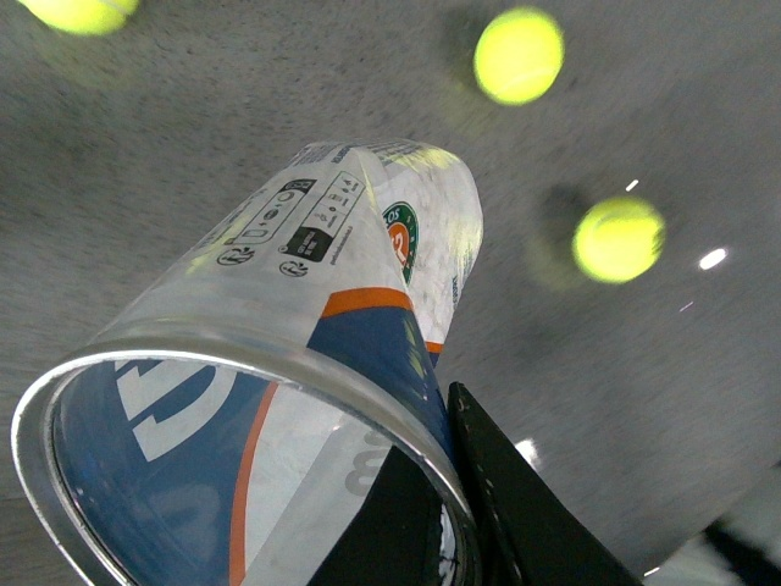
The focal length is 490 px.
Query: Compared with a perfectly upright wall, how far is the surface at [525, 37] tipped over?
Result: Approximately 54 deg
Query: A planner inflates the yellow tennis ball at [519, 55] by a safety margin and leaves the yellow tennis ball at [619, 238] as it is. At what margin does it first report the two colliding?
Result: Approximately 9.5cm
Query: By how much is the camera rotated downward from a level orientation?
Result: Approximately 68 deg
